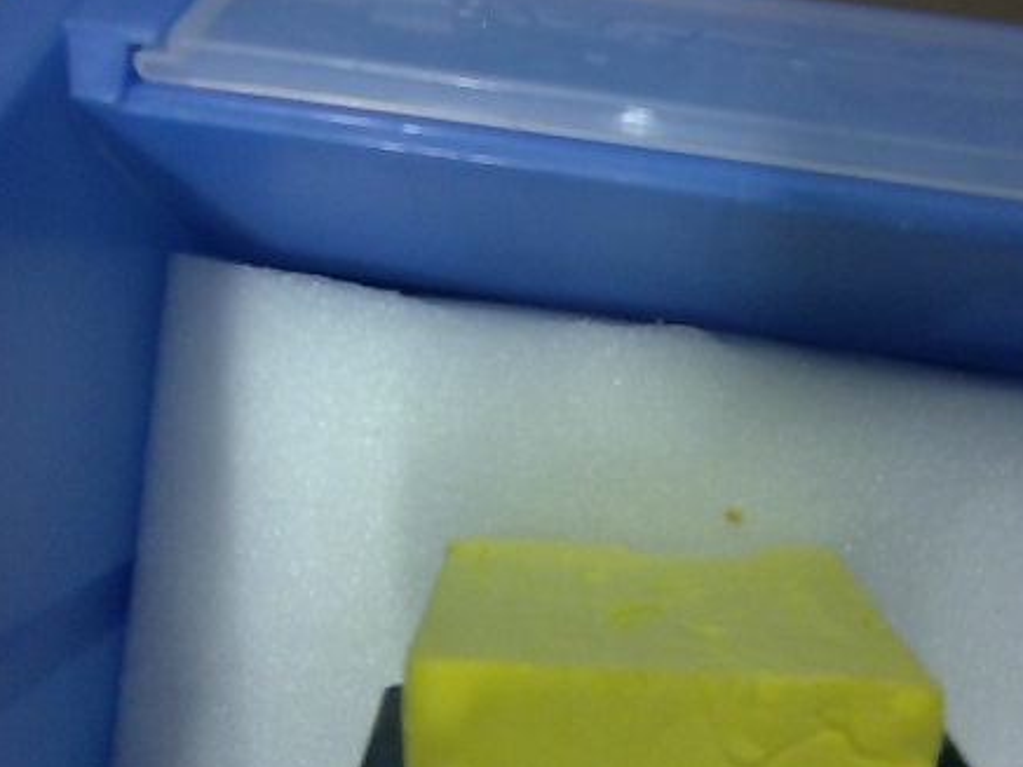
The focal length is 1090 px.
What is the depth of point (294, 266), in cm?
18.3
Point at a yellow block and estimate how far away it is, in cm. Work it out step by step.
Pixel: (672, 723)
Endpoints: (402, 724), (944, 724)
Size in the image = 944 − 402 = 542 px
Actual size ≈ 6.0 cm
Distance = focal length × actual size / size in the image = 1090 × 6.0 / 542 = 12.1 cm
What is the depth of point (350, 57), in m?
0.145
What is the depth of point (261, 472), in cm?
18.0
